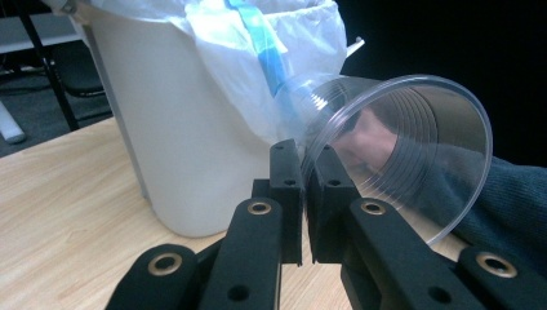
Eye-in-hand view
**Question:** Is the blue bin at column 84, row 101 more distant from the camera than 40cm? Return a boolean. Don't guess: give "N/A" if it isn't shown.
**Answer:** N/A

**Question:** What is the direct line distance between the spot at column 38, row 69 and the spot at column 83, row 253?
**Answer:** roughly 198.1cm

